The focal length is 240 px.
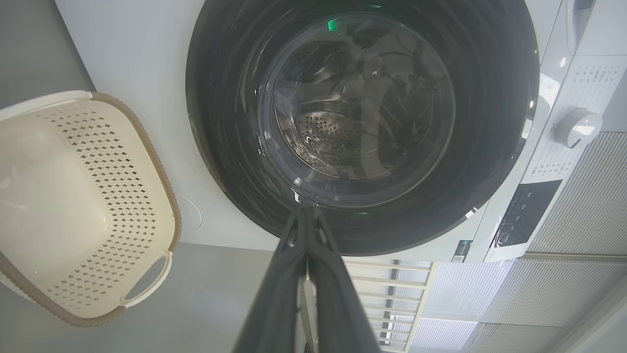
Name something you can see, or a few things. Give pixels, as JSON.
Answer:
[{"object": "white dial", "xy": [578, 127]}, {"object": "dark glossy control panel", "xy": [526, 210]}]

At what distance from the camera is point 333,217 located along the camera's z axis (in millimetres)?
427
